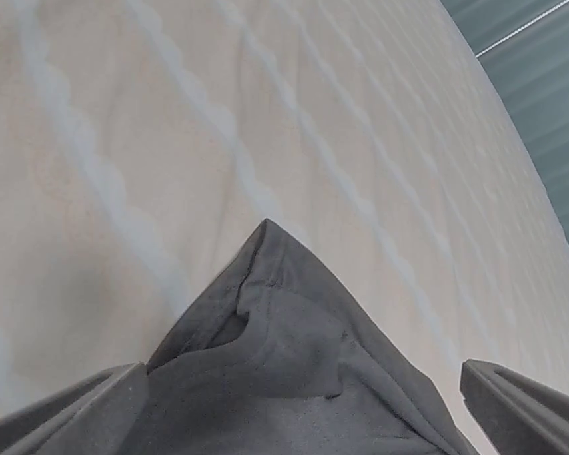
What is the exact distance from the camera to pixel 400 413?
20.0cm

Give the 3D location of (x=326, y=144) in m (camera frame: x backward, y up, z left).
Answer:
(-0.257, 0.063, -0.032)

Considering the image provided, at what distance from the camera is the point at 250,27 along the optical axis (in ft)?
0.805

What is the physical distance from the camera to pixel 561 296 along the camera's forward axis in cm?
65.4

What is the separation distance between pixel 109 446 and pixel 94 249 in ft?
0.275

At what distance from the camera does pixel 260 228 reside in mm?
193

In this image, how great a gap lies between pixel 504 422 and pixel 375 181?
0.760ft

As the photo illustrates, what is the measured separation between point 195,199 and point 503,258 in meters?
0.448

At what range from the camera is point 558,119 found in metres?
1.044

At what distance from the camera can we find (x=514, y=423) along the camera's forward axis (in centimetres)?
6.4

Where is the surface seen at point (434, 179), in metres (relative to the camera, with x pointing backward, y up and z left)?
(-0.363, 0.052, -0.167)

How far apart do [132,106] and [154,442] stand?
0.512ft

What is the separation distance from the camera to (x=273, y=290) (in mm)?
177

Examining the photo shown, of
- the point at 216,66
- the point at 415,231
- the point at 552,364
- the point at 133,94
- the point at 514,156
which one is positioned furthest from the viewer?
the point at 514,156

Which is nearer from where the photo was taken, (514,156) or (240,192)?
(240,192)

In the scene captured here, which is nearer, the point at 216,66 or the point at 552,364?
the point at 216,66

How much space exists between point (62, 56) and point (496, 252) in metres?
0.504

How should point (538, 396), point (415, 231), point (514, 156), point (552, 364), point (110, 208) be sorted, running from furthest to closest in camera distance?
point (514, 156) → point (552, 364) → point (415, 231) → point (110, 208) → point (538, 396)

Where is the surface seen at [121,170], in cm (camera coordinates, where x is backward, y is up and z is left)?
(-15.3, 2.6, 7.7)

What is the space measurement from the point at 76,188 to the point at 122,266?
3.9 centimetres

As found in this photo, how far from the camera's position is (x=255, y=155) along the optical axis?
0.683ft

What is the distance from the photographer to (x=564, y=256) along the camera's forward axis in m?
0.829

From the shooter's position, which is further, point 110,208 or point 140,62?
point 140,62
